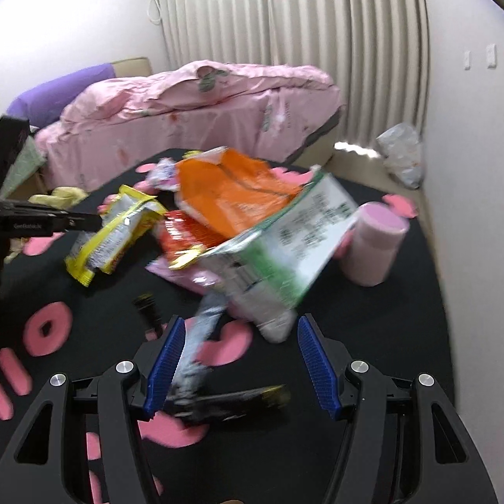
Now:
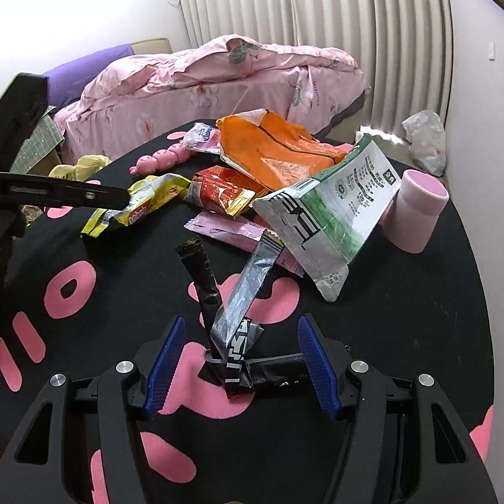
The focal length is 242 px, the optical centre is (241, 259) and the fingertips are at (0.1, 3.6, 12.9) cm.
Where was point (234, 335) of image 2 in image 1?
[180, 379]
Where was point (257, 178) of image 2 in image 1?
[210, 224]
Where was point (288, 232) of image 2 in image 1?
[230, 284]
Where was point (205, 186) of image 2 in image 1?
[164, 232]
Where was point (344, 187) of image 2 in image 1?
[289, 233]
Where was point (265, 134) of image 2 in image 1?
[224, 173]
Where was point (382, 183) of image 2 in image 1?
[334, 219]
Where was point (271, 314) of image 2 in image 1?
[220, 356]
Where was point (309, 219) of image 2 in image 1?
[247, 272]
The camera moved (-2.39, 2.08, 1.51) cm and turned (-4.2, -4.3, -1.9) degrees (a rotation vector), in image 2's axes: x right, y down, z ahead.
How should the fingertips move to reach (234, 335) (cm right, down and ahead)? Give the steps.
Match in image 1: (180, 379)
Lens distortion: too large to triangulate
Depth ≈ 11.8 cm
Right of the camera = (x - centre x) × depth / focal length = (234 - 241) × 11.8 / 242 = -0.3 cm
Down from the camera = (y - centre y) × depth / focal length = (335 - 259) × 11.8 / 242 = 3.7 cm
Offset = (right, down, depth) - fingertips = (-0.3, 3.7, 11.8) - (0.1, 3.6, 12.9) = (-0.4, 0.1, -1.1) cm
Between the fingers? yes
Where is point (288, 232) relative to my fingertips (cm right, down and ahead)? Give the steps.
Match in image 1: (230, 284)
Lens distortion: small
Without the rotation = (230, 284) rotated by (4.2, 4.3, 1.9) degrees = (248, 266)
Shift in x = 248 - 288 = -40 px
Pixels from centre = 248 - 241 = 7 px
Depth = (focal length × move right - pixels from centre × move ahead) / shift = (242 × (-2.39) - 7 × 1.51) / (-40) = (-578.38 - 10.57) / (-40) = -588.95 / (-40) = 14.7 cm
Right of the camera = (x - centre x) × depth / focal length = (288 - 241) × 14.7 / 242 = 2.9 cm
Down from the camera = (y - centre y) × depth / focal length = (232 - 259) × 14.7 / 242 = -1.6 cm
Offset = (right, down, depth) - fingertips = (2.9, -1.6, 14.7) - (0.1, 3.6, 12.9) = (2.8, -5.2, 1.8) cm
Between the fingers? no
